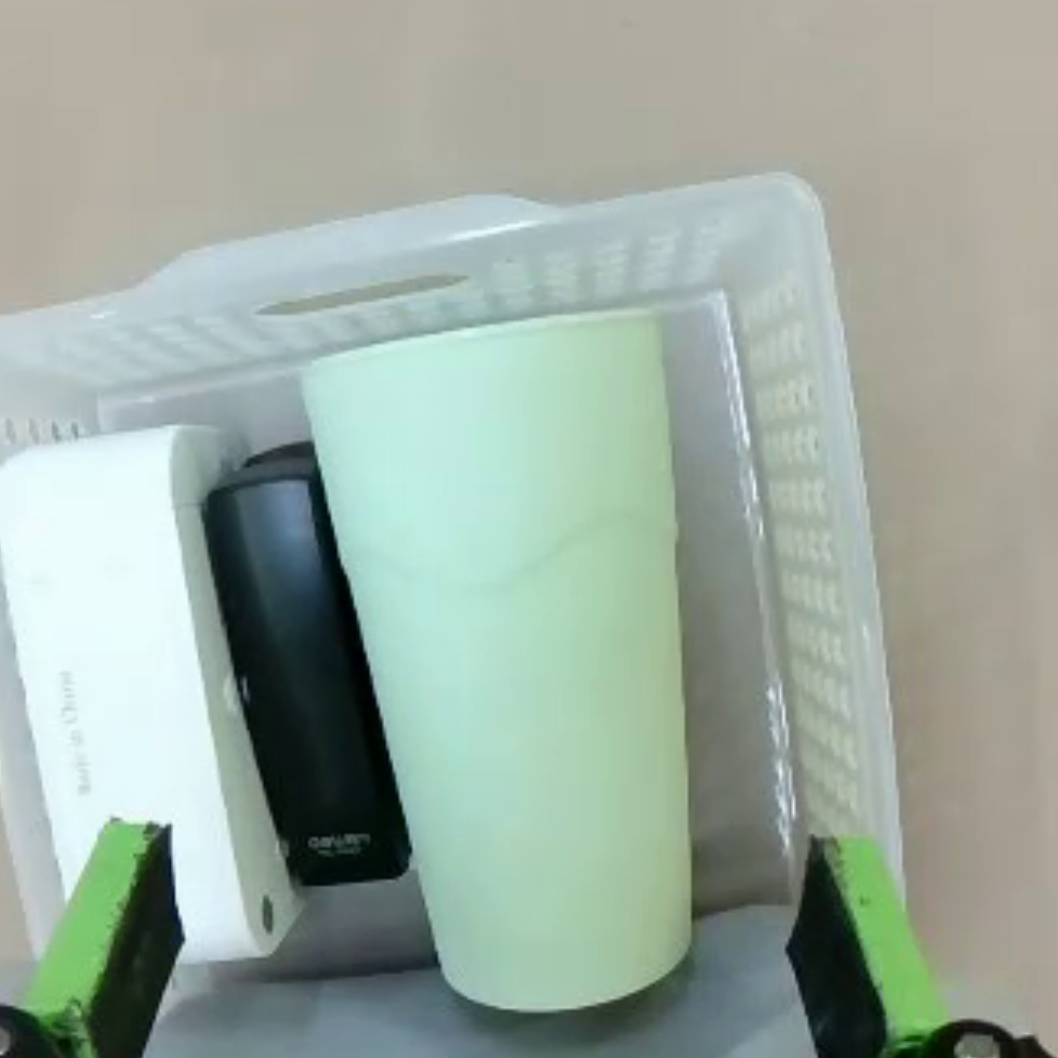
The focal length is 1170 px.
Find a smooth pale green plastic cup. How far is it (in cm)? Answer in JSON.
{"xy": [498, 472], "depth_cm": 23.0}
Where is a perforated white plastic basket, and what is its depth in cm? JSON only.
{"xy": [209, 342], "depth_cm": 28.7}
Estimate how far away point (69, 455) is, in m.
0.249
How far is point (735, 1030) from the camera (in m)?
0.243
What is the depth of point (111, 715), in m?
0.250
